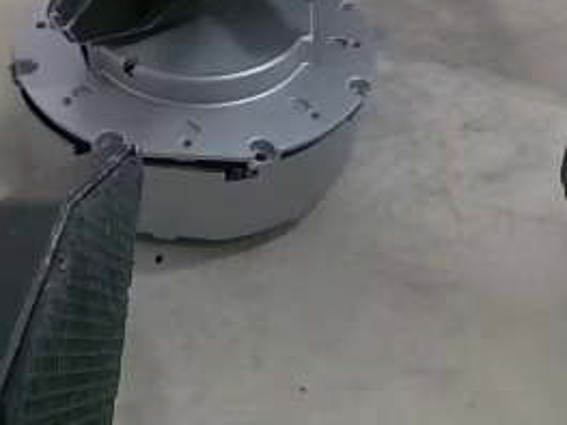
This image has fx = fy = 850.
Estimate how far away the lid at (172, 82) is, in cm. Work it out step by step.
True size: about 9.2 cm
Endpoints: (39, 113), (371, 36)
Apparent size = sqrt((371 - 39)^2 + (113 - 36)^2) = 341 px
Distance = focal length * true size / apparent size = 850 * 9.2 / 341 = 22.9 cm
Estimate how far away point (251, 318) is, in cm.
21.0
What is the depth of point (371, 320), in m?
0.213
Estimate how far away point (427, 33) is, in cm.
30.8
